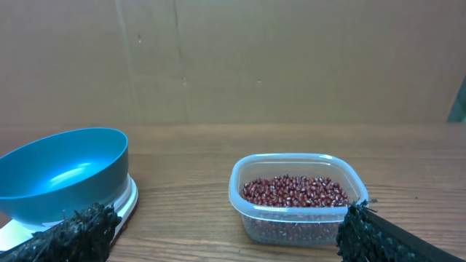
If one sentence says the bright blue bowl @ (63, 173) is not left of centre and another says the bright blue bowl @ (63, 173) is not right of centre, which sentence is wrong, the first or the second?
=> the first
Taking x to grow rightward, would the offset dx = x_centre - x_object for the white scale @ (17, 231) be negative or positive?
=> positive
